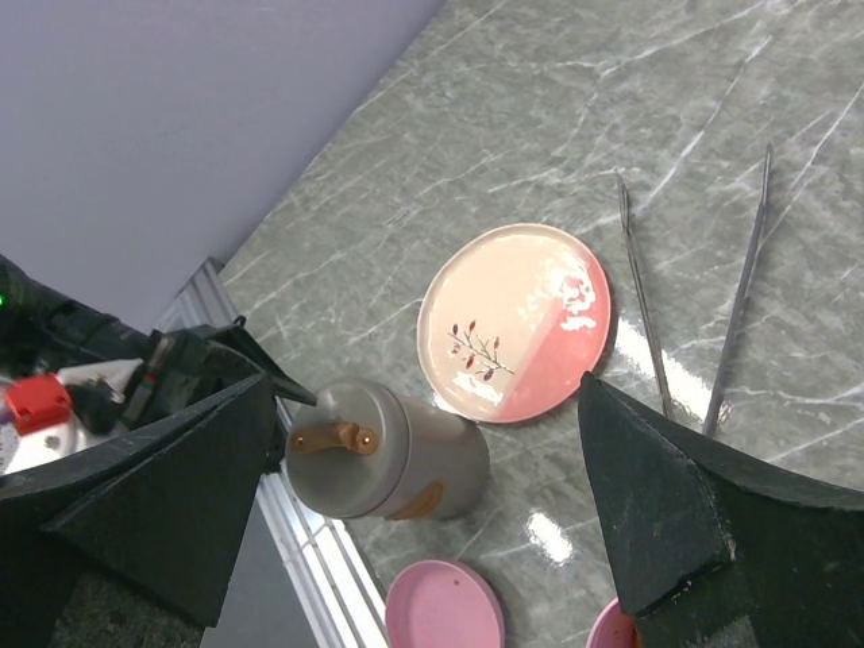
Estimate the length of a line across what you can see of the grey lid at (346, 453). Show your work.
Real size: about 10.2 cm
Edge pixels: (332, 516), (364, 380)
Apparent size = sqrt((364 - 332)^2 + (516 - 380)^2) = 140 px
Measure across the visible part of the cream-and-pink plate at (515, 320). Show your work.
Real size: about 20.8 cm
Edge pixels: (440, 397), (588, 249)
Apparent size = sqrt((588 - 440)^2 + (397 - 249)^2) = 209 px
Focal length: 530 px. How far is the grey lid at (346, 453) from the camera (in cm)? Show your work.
Depth = focal length * real size / apparent size = 530 * 10.2 / 140 = 38.6 cm
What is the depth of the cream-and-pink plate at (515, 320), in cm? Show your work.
Depth = focal length * real size / apparent size = 530 * 20.8 / 209 = 52.7 cm
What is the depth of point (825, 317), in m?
0.407
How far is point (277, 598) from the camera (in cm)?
58.0
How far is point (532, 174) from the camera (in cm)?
59.4
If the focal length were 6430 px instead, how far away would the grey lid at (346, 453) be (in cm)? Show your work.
Depth = focal length * real size / apparent size = 6430 * 10.2 / 140 = 468.5 cm
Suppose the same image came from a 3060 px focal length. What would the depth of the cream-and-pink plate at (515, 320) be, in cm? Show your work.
Depth = focal length * real size / apparent size = 3060 * 20.8 / 209 = 304.5 cm
